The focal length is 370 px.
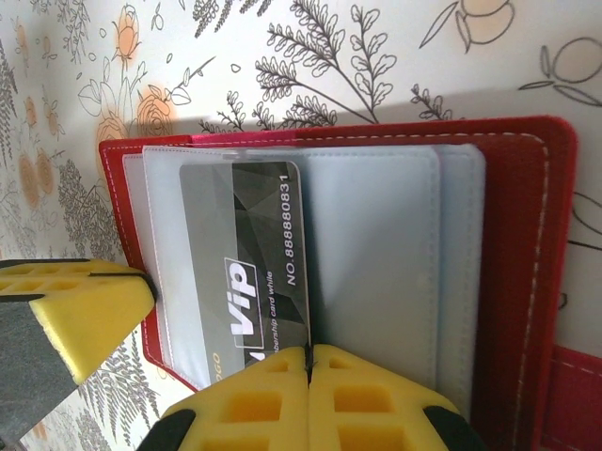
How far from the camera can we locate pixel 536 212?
0.208ft

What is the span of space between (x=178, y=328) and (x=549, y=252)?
0.128 m

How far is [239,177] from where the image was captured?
0.095 m

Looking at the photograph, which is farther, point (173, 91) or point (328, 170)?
point (173, 91)

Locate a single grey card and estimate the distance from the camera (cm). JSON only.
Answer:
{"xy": [246, 272], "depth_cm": 10.2}

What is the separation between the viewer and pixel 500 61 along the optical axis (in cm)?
6.5

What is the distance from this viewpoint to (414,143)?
0.076 metres

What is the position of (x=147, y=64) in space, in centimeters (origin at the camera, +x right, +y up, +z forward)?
(-6.0, 6.1, 13.8)

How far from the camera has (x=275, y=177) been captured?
0.086m

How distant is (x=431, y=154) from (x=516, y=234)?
0.021m

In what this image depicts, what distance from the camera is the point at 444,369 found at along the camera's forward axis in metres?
0.073

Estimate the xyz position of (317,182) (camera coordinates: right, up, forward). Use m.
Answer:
(0.003, 0.009, 0.082)

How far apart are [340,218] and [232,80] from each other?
0.059 m

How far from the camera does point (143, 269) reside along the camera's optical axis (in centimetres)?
15.7

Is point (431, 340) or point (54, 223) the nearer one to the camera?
point (431, 340)

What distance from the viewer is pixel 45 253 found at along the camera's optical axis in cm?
27.0

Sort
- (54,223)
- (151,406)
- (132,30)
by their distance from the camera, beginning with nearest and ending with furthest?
(132,30), (151,406), (54,223)

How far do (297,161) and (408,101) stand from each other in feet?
0.090
